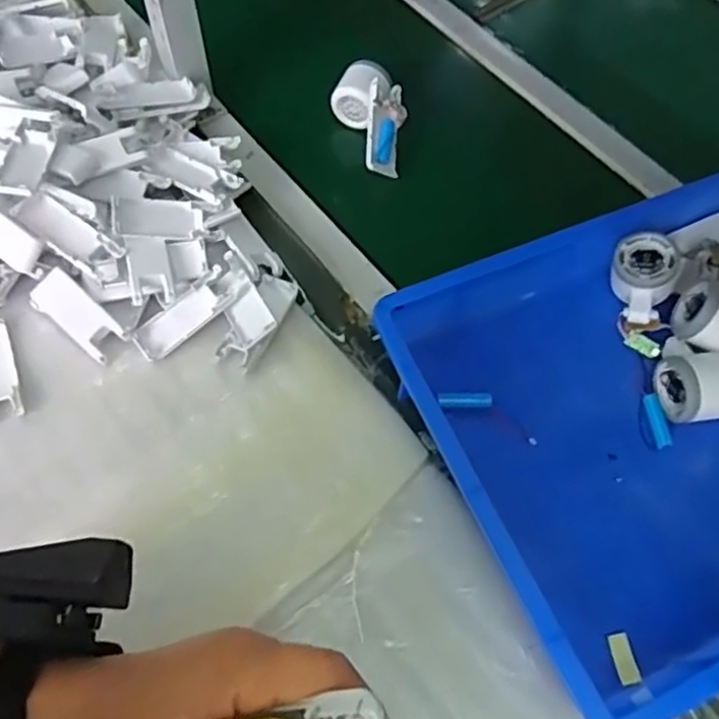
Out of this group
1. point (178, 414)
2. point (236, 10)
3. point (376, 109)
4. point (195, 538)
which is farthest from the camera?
point (236, 10)

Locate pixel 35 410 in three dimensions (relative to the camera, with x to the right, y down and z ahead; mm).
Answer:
(-287, 44, 601)

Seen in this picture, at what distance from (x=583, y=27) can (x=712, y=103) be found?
0.681 ft

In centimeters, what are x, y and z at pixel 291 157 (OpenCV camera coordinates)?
(-8.3, -24.5, 81.6)

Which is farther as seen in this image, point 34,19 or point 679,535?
point 34,19

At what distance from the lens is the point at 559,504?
58.7 centimetres

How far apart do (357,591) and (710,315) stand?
38.2cm

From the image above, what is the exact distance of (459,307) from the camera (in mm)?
623

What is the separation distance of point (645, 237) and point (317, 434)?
1.183ft

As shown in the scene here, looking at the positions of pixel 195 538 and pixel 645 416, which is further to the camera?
pixel 645 416

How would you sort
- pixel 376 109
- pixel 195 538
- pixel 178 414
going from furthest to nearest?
pixel 376 109 > pixel 178 414 > pixel 195 538

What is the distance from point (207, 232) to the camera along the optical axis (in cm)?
66.2

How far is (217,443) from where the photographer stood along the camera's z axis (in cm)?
58.7

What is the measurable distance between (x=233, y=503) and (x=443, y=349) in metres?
0.231

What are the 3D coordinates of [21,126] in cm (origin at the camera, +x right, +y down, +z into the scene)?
(-31.7, -21.9, 62.9)

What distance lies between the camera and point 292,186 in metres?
0.747

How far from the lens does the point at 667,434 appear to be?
0.610m

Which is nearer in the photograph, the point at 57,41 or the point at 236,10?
the point at 57,41

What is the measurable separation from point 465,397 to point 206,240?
11.44 inches

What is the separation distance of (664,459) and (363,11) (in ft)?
2.491

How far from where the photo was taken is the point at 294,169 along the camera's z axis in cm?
82.7

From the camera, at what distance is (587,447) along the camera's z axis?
1.993 feet

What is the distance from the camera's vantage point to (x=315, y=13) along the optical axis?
0.995 meters
